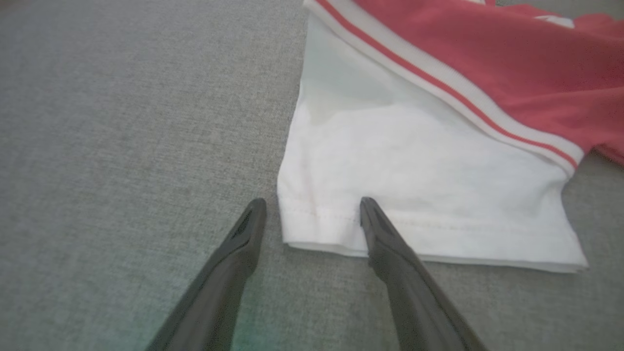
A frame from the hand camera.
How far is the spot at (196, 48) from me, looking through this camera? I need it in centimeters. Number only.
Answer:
14.4
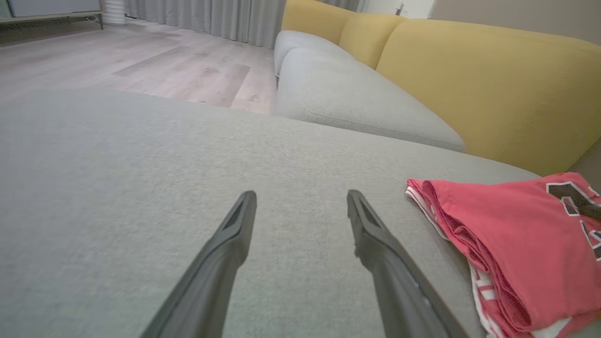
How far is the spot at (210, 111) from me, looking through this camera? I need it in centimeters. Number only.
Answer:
35.3
